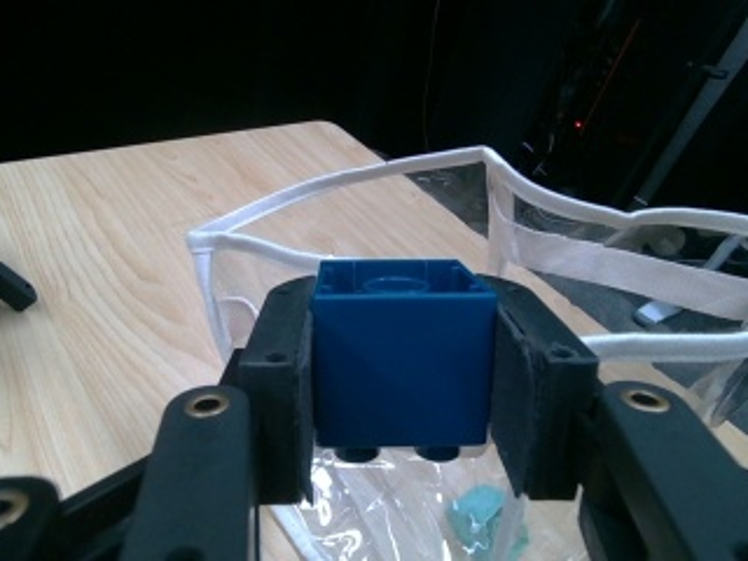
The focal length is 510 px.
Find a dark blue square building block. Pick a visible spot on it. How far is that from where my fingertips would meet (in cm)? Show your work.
Where the fingertips would meet: pixel (394, 310), depth ≈ 11.2 cm
Dark blue square building block: pixel (405, 312), depth ≈ 8.8 cm
Ahead = object depth - fingertip depth = 8.8 - 11.2 = -2.4 cm
Right of the fingertips ≈ 0.0 cm
Down from the fingertips ≈ -0.1 cm
Straight-line distance = √(ahead² + right² + down²) = √((-2.4)² + 0.0² + (-0.1)²) = 2.4 cm
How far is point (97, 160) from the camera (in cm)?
53.3
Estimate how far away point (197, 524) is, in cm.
4.8
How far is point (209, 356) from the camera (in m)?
0.373
